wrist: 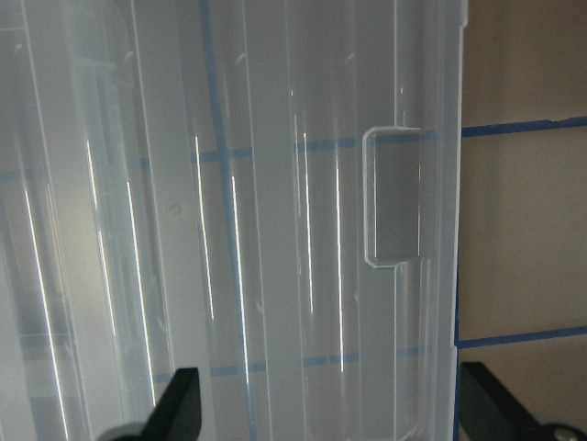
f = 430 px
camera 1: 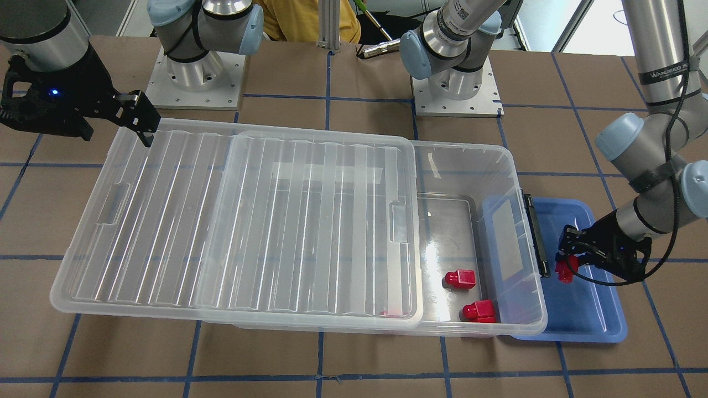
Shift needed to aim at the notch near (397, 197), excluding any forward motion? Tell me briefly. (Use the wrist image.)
Adjust 3.7 inches to the right and 2.1 inches up.

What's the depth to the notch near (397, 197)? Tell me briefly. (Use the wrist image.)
Roughly 17.6 inches.

